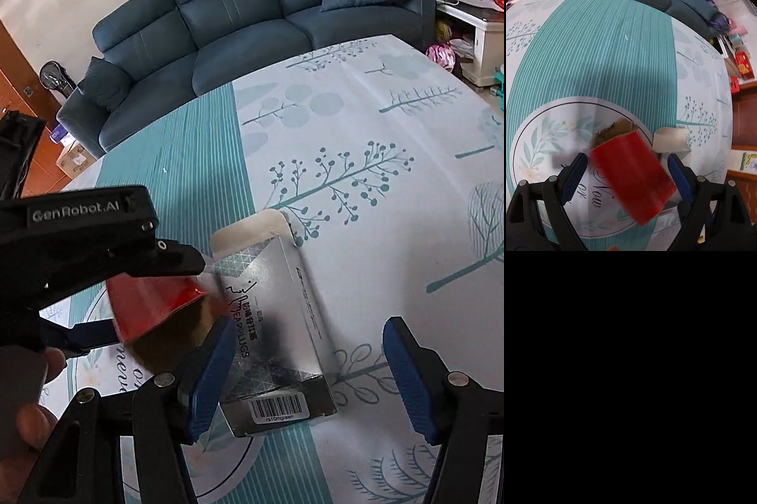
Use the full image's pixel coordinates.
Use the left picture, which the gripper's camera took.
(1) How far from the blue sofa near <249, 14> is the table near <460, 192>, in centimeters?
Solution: Around 199.2cm
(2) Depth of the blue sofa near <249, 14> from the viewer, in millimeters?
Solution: Around 1440mm
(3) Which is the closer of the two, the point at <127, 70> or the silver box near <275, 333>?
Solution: The silver box near <275, 333>
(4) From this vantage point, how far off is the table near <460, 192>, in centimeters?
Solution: Around 17.1cm
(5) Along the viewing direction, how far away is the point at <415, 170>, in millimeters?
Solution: Around 197mm
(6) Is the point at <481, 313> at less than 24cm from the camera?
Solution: Yes
